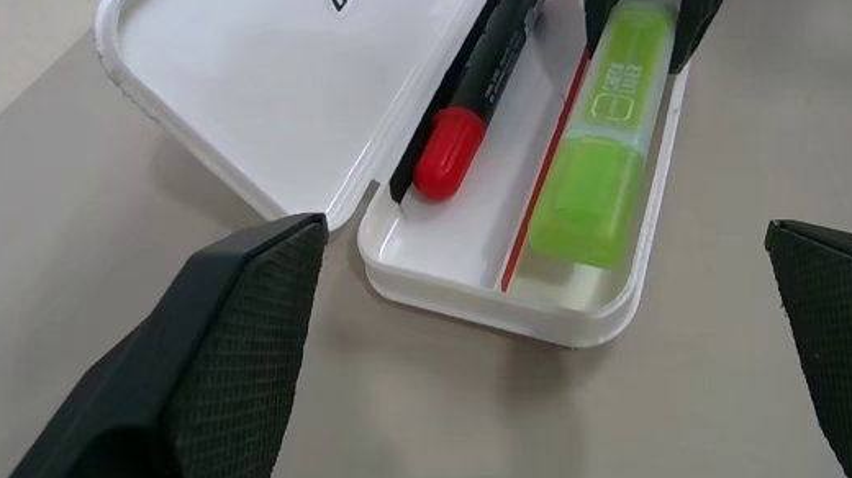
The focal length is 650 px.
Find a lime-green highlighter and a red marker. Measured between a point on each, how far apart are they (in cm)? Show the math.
Lime-green highlighter: at (589, 200), depth: about 19.3 cm
Red marker: at (461, 123), depth: about 23.0 cm
Difference across the image: about 4.9 cm
Depth difference = 23.0 - 19.3 = 3.7 cm
Straight-line distance = sqrt(difference across the image^2 + depth difference^2) = sqrt(4.9^2 + 3.7^2) = 6.1 cm
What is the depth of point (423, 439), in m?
0.18
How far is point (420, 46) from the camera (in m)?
0.26
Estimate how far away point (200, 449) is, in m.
0.06
